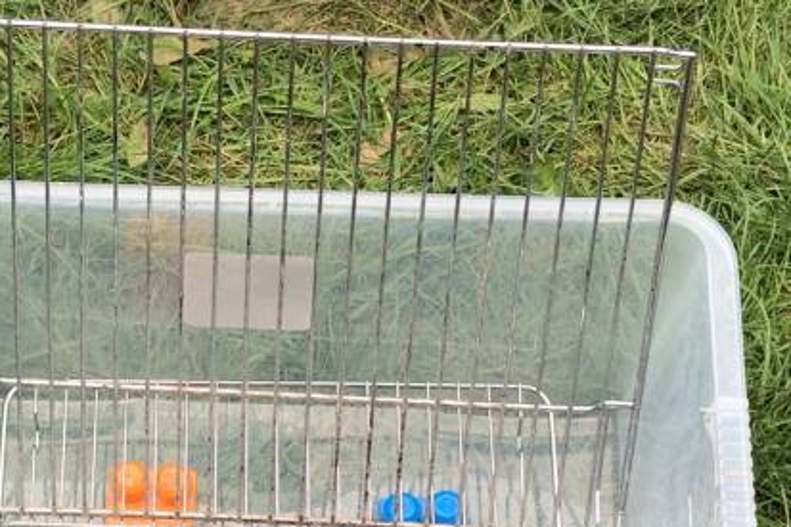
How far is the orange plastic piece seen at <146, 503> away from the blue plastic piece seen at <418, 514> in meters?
about 0.20 metres
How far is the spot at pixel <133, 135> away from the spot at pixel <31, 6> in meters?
about 0.15 metres
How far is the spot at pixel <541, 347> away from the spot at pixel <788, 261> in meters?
about 0.23 metres
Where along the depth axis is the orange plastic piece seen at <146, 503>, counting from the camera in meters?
about 1.77 metres
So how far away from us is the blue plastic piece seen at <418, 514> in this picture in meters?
about 1.79 metres
